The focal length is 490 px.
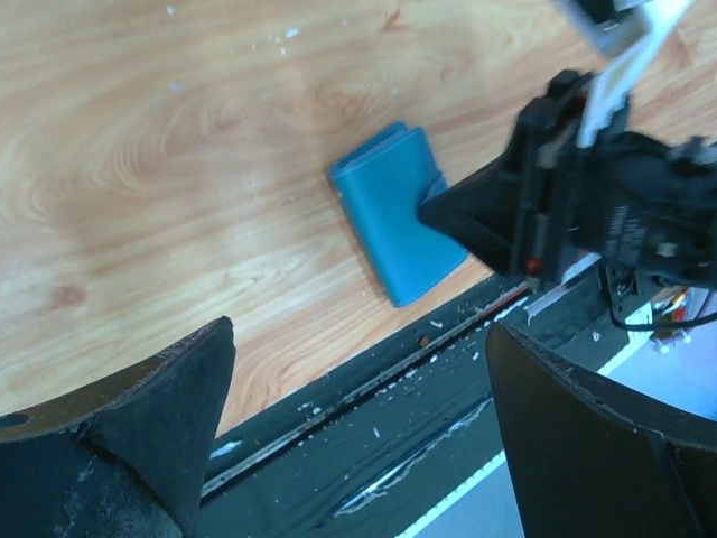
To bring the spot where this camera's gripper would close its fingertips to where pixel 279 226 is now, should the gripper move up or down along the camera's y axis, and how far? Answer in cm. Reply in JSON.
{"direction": "up", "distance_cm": 4.5}

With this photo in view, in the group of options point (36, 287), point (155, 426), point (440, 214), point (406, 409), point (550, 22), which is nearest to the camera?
point (155, 426)

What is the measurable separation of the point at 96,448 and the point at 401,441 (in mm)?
325

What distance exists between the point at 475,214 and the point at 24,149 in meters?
0.24

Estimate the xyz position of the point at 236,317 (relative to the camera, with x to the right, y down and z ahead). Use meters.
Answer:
(-0.074, 0.030, 0.297)

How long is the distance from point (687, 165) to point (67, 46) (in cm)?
29.4

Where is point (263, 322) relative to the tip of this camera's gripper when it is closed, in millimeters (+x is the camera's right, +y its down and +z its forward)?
(-60, 15, 157)

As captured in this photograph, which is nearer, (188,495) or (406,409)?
(188,495)

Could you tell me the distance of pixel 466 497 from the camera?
406mm

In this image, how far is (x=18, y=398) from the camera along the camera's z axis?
24.6cm

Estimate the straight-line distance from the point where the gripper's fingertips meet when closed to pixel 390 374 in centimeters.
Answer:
22.5

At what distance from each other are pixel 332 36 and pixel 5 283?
9.12 inches

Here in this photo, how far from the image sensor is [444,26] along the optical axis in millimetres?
350

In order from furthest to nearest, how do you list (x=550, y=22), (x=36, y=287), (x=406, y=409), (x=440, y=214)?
(x=550, y=22), (x=406, y=409), (x=440, y=214), (x=36, y=287)

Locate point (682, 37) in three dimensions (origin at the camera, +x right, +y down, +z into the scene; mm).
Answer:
(336, -240, 495)

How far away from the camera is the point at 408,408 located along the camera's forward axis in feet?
1.22

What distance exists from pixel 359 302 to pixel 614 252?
169mm

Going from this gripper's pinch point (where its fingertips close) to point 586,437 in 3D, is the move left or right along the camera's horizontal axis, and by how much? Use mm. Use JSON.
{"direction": "right", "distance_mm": 39}

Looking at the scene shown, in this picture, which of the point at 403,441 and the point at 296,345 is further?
the point at 403,441

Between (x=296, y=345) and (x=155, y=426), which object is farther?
(x=296, y=345)

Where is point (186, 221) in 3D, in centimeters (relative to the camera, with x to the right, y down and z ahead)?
(-9.8, -2.7, 27.7)

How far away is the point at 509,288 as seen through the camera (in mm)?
414

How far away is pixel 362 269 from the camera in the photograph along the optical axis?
0.34 m

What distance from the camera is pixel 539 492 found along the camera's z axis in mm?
103

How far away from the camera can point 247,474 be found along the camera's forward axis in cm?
31.3

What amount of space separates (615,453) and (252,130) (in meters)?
0.27

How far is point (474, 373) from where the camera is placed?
0.40 meters
